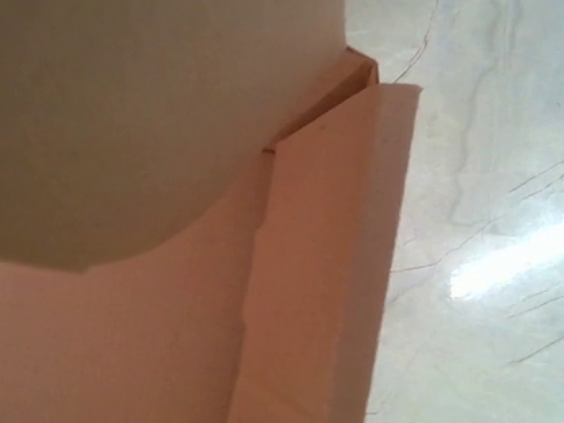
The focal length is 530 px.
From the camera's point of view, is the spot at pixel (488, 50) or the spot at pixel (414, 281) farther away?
The spot at pixel (414, 281), I'd say.
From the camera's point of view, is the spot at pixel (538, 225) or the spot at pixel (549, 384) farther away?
The spot at pixel (549, 384), I'd say.
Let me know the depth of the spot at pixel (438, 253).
The spot at pixel (438, 253) sits about 18.3 centimeters away.
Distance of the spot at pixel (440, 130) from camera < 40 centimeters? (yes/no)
yes
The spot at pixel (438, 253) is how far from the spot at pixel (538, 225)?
The distance is about 3.3 centimeters.
